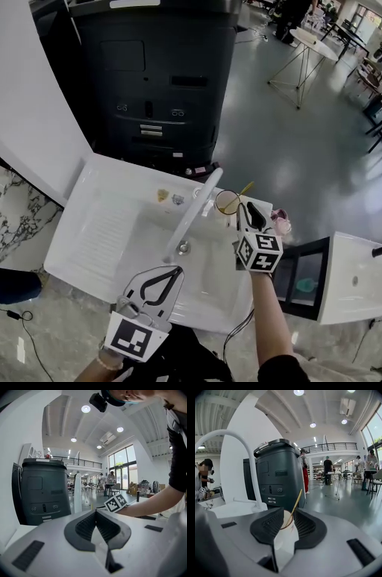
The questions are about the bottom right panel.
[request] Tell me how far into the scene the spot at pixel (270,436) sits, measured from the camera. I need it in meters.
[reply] Roughly 1.721 m.
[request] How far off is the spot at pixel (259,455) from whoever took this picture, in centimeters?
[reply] Roughly 59.1 cm.
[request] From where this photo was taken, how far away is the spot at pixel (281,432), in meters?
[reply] Roughly 4.222 m.
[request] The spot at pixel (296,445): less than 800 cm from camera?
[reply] Yes.
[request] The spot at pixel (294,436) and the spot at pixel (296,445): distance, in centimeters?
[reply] Roughly 91.5 cm.
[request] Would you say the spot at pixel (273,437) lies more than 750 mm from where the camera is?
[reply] Yes.
